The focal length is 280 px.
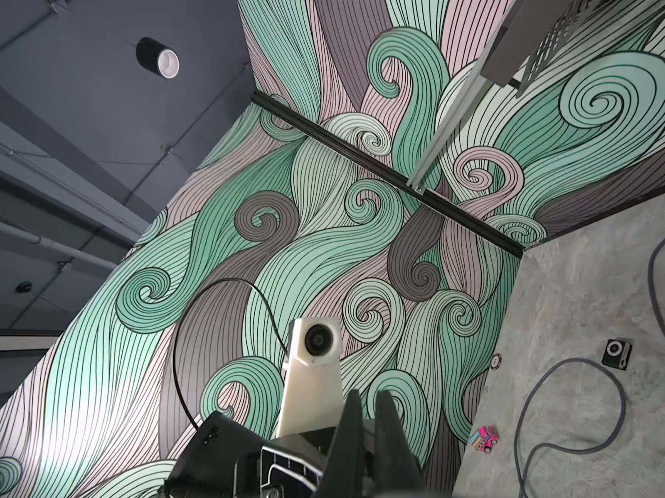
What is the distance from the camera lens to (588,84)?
40.4 cm

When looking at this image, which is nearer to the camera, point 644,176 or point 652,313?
point 652,313

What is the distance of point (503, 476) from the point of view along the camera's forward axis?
19.25 inches

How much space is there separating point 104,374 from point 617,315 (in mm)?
1013

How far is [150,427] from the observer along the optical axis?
0.659 meters

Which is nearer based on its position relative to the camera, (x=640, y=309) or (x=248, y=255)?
(x=640, y=309)

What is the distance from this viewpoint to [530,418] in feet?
1.607

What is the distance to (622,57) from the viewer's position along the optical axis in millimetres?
357

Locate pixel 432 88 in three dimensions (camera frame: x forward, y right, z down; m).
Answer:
(0.551, 0.208, -0.308)

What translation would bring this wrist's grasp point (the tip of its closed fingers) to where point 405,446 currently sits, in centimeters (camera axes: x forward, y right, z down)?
(-2.5, 0.6, -0.3)

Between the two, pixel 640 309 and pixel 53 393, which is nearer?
pixel 640 309

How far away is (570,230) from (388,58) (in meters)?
0.576

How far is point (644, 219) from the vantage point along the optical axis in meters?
0.437

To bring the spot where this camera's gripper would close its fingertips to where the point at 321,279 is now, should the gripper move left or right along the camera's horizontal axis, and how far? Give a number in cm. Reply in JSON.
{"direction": "left", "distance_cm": 3.6}

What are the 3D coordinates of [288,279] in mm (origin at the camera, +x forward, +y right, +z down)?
(759, -111, 75)

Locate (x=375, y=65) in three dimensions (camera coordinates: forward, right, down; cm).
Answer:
(58.4, 9.4, -36.4)

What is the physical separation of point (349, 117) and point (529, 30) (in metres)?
0.515

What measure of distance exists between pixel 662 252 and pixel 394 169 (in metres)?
0.591

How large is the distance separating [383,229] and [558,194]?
0.432 metres

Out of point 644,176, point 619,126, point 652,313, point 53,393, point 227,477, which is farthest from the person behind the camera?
point 53,393

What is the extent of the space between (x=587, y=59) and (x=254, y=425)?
2.977 ft

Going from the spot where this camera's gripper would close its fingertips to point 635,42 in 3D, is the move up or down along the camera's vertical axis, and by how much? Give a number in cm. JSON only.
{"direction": "up", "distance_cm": 32.0}

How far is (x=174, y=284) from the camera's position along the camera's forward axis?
738 millimetres

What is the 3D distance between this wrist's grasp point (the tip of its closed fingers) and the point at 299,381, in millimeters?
115

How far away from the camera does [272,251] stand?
77.6 centimetres

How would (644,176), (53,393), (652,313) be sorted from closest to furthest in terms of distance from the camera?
1. (652,313)
2. (644,176)
3. (53,393)

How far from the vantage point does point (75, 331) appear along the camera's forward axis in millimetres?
699
